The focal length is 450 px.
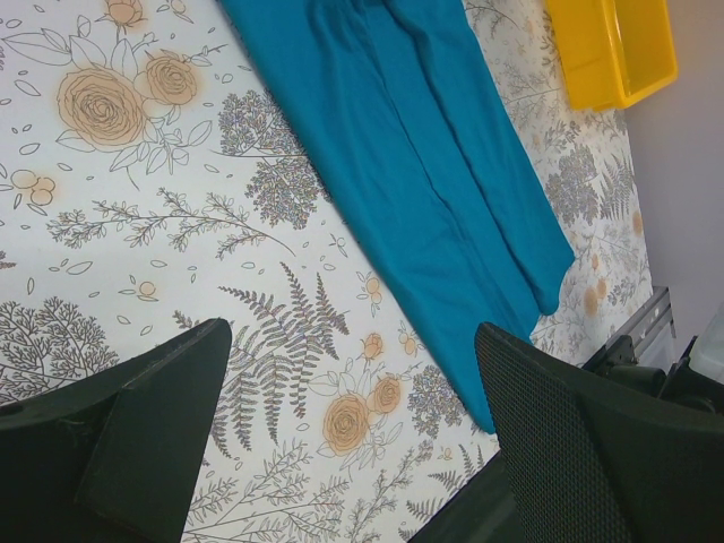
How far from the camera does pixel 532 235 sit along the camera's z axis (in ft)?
1.539

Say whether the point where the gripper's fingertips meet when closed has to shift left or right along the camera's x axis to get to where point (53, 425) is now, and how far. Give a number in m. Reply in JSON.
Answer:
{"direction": "left", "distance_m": 0.042}

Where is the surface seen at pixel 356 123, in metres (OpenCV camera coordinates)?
(0.003, -0.108, 0.316)

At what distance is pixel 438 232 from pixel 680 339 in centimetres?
65.0

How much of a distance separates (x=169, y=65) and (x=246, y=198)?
3.23 inches

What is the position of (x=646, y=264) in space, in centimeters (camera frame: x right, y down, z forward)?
(47.0, -1.8, 70.4)

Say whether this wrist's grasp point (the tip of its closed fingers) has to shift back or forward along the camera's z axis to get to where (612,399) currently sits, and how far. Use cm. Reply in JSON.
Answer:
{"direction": "back", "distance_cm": 6.9}

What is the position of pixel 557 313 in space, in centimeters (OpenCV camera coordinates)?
(23.4, 4.4, 50.6)

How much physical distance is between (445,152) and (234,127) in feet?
0.630

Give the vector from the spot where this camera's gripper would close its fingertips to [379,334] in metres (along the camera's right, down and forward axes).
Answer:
(0.021, 0.025, 0.179)

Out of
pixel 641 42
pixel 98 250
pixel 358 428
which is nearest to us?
pixel 98 250

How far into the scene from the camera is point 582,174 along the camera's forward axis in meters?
0.566

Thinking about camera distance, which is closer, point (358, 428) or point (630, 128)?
point (358, 428)

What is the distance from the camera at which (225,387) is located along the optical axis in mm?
252

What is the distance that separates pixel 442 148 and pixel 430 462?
261mm

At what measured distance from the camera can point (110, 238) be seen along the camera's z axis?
0.218 m

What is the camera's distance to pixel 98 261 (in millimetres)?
214

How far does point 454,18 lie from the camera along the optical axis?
15.35 inches

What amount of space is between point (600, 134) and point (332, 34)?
1.545ft

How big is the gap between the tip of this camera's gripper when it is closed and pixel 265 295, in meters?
0.132

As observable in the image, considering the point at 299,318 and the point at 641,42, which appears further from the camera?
the point at 641,42

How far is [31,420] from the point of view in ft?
0.211

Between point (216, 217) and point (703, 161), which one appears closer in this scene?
point (216, 217)

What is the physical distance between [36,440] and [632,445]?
84 millimetres

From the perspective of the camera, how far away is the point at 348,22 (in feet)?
1.016

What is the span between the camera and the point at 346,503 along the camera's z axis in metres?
0.303

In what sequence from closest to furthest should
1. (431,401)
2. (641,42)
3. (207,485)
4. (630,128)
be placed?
(207,485), (431,401), (641,42), (630,128)
